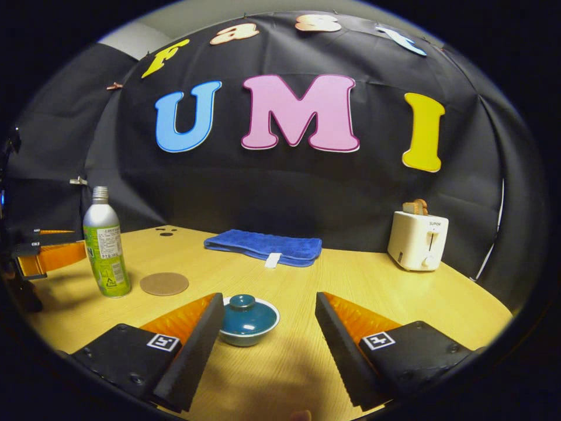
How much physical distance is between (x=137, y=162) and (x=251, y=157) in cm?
59.0

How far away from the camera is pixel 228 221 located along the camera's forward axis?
2.231 feet

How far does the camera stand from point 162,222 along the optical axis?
0.749m

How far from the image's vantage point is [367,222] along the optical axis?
0.568 m

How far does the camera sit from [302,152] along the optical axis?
1.821ft

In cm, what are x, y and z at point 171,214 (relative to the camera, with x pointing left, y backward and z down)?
(47.9, -72.8, 1.9)

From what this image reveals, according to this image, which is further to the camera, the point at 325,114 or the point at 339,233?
the point at 339,233

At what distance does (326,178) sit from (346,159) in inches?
3.57

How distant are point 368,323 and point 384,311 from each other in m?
0.208

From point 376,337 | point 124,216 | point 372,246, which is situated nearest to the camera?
point 376,337

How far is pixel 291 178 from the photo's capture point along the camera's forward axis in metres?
0.587

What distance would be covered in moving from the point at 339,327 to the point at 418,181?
593 millimetres

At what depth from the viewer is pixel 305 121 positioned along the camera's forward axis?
1.707 feet

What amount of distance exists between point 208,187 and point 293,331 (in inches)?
23.87

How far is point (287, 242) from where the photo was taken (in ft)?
1.911

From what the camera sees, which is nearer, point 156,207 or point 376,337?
point 376,337

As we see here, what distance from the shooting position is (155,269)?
12.65 inches

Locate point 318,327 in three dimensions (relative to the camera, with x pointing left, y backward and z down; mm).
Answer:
(-53, -201, 175)

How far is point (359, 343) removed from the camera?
0.065 m

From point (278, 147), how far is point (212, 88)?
0.386 meters

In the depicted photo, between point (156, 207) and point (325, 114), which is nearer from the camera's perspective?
point (325, 114)

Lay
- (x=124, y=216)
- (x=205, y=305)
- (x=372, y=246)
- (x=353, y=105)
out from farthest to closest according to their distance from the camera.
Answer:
(x=124, y=216), (x=372, y=246), (x=353, y=105), (x=205, y=305)

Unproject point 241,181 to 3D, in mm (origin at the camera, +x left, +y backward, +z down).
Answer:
(134, -625, -113)
